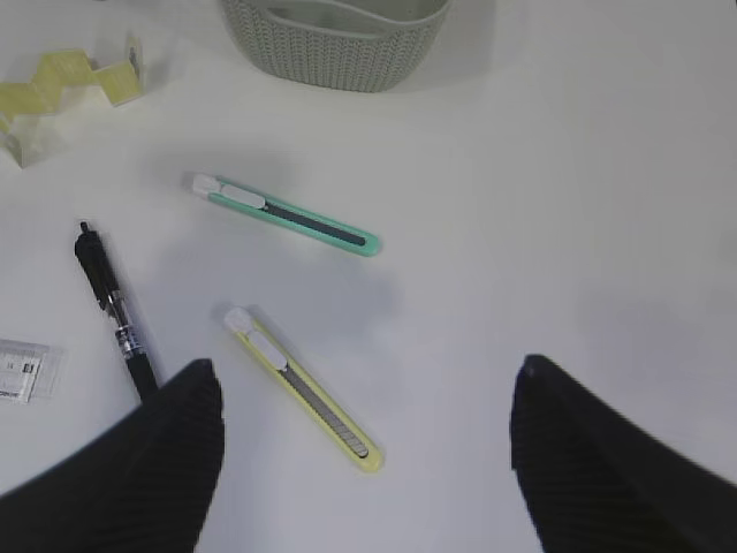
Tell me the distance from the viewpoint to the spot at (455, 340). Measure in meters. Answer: approximately 0.37 metres
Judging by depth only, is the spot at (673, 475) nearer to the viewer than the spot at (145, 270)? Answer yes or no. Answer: yes
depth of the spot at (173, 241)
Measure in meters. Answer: approximately 0.37 metres
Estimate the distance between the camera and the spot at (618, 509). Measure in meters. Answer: approximately 0.08 metres
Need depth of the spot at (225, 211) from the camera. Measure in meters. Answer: approximately 0.38 metres
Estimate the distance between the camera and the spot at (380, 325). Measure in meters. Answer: approximately 0.36 metres
